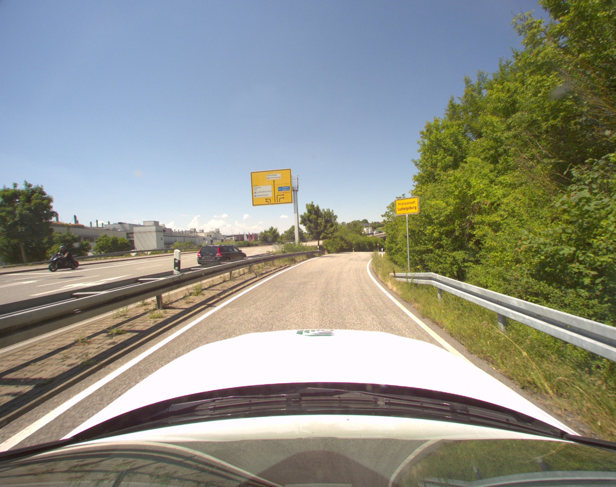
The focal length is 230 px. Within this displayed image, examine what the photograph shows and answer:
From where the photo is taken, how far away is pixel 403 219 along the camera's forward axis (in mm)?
11899

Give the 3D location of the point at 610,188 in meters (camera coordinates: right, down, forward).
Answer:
(4.12, -0.73, 3.19)

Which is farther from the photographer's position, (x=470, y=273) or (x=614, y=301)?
(x=470, y=273)

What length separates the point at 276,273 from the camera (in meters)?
11.7

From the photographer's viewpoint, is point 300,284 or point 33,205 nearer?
point 300,284

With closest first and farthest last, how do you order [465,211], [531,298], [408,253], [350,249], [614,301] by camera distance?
[614,301], [531,298], [465,211], [408,253], [350,249]

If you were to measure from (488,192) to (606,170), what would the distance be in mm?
3572

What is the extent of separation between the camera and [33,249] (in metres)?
33.6

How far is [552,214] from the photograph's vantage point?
408cm

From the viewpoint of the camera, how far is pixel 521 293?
4.87 meters

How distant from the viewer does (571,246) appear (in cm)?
349

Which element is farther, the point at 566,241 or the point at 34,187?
the point at 34,187

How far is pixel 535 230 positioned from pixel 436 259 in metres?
3.91

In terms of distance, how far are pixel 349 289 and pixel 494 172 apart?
7.21m

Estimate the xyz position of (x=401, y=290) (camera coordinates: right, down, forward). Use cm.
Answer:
(258, 140, 668)

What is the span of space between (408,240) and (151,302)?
890 centimetres

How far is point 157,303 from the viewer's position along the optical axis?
18.5 ft

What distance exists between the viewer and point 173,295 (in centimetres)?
648

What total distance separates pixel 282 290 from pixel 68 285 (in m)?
8.96

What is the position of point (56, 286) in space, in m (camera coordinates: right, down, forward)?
(-10.08, 1.72, 9.08)

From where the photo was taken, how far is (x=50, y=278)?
38.1 ft

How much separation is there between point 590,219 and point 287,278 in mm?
8668

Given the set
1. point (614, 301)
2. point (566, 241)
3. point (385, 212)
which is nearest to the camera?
point (614, 301)
